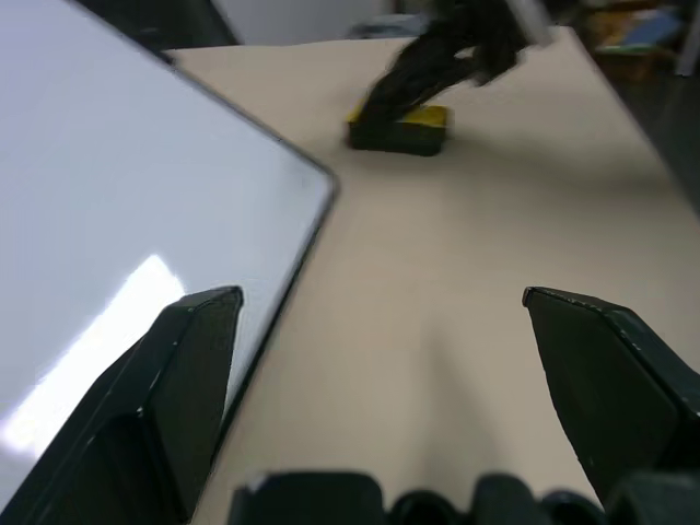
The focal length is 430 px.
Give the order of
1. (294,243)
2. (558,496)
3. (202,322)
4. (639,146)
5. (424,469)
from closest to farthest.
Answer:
(558,496)
(202,322)
(424,469)
(294,243)
(639,146)

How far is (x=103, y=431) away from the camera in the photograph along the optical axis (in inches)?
2.19

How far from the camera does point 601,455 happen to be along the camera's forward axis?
0.239 feet

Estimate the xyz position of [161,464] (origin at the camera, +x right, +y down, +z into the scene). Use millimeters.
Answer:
(-27, 29, 62)

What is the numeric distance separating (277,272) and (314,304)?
2.4 centimetres

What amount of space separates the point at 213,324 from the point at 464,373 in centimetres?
10.4

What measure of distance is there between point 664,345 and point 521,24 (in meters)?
0.21

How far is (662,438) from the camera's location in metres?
0.06

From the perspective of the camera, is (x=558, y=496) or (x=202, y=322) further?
(x=202, y=322)

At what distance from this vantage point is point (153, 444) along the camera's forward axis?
60 mm

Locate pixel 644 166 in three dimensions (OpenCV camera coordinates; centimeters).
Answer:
(18.2, -6.0, 26.2)

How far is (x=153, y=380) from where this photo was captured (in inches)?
2.39

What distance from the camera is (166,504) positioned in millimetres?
66

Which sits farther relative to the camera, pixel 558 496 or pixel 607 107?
pixel 607 107

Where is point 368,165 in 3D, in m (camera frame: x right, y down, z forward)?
(0.013, -0.066, 0.291)

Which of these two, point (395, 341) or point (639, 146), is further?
point (639, 146)

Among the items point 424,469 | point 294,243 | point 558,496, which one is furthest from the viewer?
point 294,243

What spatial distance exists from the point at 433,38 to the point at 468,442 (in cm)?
20.9

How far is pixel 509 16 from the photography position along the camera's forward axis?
0.725 feet

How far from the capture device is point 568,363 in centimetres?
8.3

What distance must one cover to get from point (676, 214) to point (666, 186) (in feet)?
0.10

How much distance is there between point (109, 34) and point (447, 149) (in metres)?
0.21

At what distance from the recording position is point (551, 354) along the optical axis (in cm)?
9.1
